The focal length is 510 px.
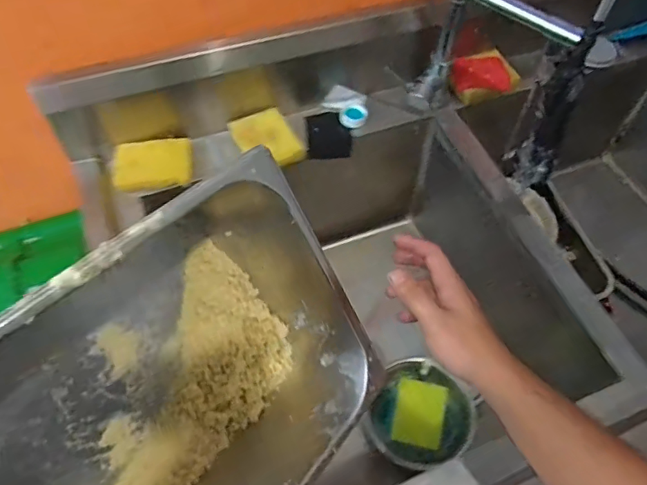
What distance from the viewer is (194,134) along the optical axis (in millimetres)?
842

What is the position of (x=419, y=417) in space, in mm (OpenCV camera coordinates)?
(167, 305, 879)

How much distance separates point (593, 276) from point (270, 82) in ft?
2.428

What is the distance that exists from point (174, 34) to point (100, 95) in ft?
0.523

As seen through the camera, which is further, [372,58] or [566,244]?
[566,244]

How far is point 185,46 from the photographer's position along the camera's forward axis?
882 millimetres

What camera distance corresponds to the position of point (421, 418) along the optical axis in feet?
2.880

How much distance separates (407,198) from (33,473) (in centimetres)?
77.1

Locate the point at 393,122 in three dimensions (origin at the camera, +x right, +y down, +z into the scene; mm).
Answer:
(129, -220, 923)

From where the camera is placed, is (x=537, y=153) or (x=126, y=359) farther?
(x=537, y=153)

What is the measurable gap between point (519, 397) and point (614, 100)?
103.2cm

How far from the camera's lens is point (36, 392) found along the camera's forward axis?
1.420 ft

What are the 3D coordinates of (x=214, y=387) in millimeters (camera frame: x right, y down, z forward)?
(-109, 145, 514)

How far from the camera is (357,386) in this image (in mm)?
493

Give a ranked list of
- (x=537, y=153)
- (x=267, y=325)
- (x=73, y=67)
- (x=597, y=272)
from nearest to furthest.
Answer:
(x=267, y=325) < (x=537, y=153) < (x=73, y=67) < (x=597, y=272)

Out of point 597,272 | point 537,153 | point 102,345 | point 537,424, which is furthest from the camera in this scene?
point 597,272

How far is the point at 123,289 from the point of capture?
1.577 feet

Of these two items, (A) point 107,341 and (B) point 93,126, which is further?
(B) point 93,126

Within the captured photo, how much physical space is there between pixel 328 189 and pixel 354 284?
237 millimetres

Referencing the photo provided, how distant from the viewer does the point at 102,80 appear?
847 mm

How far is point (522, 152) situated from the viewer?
2.428 ft

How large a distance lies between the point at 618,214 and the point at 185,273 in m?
1.060

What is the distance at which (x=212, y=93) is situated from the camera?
89.6 centimetres
